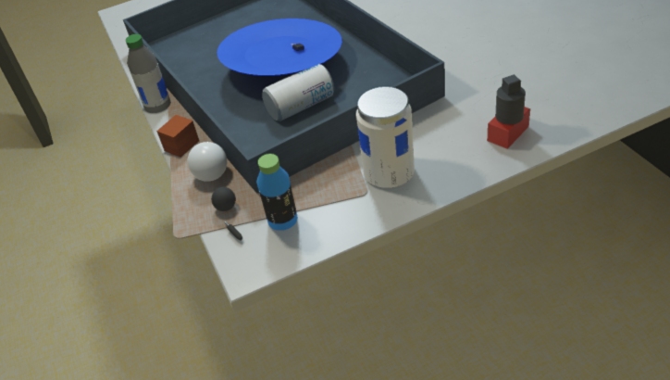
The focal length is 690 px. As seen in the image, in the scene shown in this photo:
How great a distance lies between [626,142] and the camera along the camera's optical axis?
2156 mm

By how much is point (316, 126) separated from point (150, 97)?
381 millimetres

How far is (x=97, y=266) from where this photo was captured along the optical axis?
6.745 ft

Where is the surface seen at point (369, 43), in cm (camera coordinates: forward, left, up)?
(141.4, -7.2, 30.3)

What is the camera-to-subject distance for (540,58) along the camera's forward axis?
4.337ft

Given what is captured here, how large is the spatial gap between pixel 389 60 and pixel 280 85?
0.255 m

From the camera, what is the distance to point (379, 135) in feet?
3.396

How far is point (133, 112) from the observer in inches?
102.77

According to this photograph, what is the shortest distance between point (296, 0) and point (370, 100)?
64.2 cm

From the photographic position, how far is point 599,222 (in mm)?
1948

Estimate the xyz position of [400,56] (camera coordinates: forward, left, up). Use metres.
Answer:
(1.331, -0.127, 0.259)

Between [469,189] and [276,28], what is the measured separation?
1.919 ft

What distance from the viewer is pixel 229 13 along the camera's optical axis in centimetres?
158.9

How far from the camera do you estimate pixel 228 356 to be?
5.819 ft

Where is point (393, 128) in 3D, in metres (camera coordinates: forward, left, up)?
(1.027, -0.088, 0.092)

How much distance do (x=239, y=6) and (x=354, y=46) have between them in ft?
1.159

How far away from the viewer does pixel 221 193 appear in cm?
109.5

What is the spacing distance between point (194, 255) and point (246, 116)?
856mm
